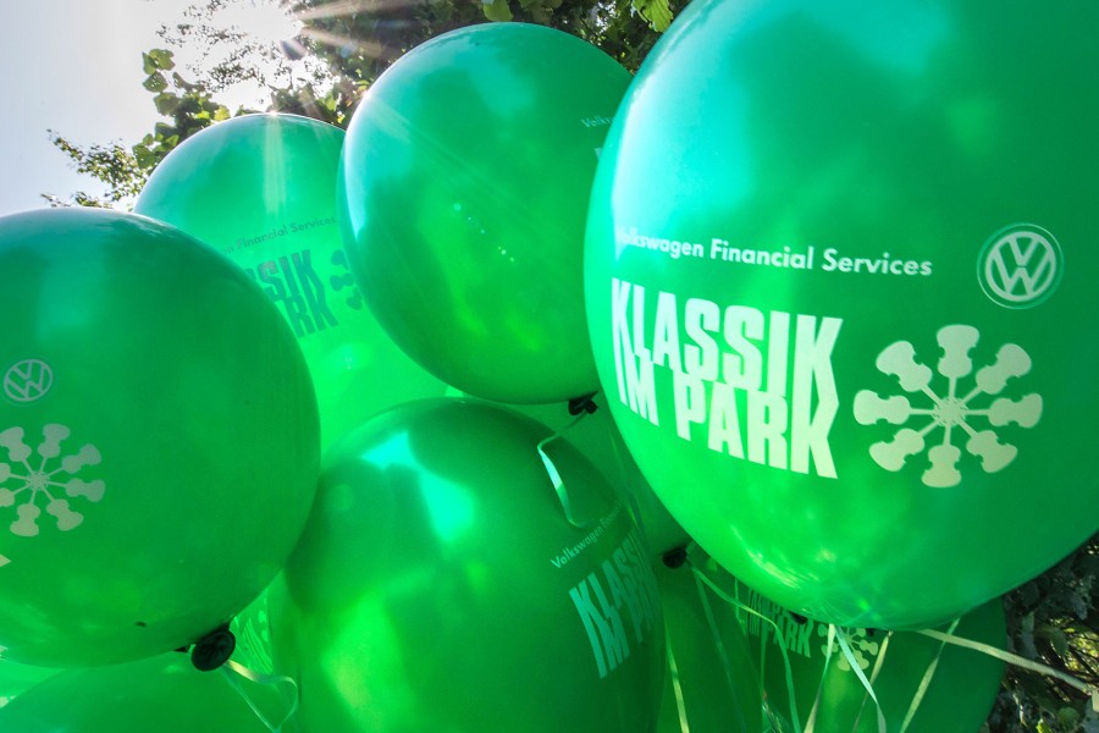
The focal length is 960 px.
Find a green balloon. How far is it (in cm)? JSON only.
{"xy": [482, 207], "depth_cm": 71.7}
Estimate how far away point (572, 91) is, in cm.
74.4
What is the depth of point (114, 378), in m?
0.60
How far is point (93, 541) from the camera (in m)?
0.60
